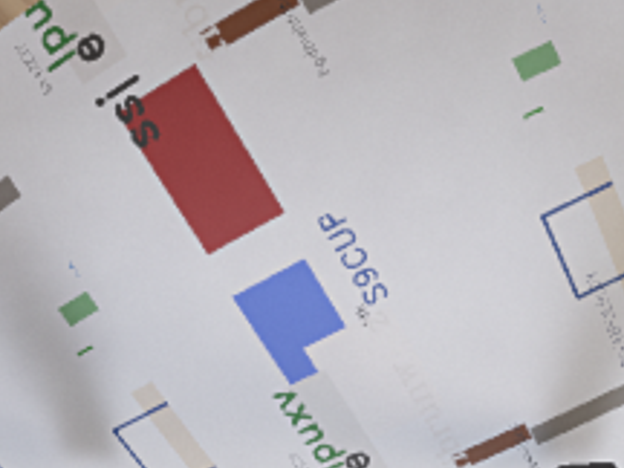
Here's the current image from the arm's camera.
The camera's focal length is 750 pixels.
<question>Depth to the spot at pixel (131, 319), please.</question>
<answer>10.8cm</answer>
<question>Depth ordering question: the spot at pixel (616, 91) in front of the spot at pixel (330, 460) relative to the camera?</question>
<answer>Yep</answer>
<question>Range to the spot at pixel (443, 226)?</question>
<answer>10.1cm</answer>
<question>Estimate how far from the lens the spot at pixel (252, 67) is.</question>
<answer>9.6cm</answer>
<question>Estimate how far the spot at pixel (443, 226) lies from the spot at pixel (330, 460) in the physical scene.</question>
<answer>4.2cm</answer>
<question>How far would I have to move to get from the spot at pixel (616, 91) to the spot at pixel (252, 67) in a straight line?</question>
<answer>4.8cm</answer>
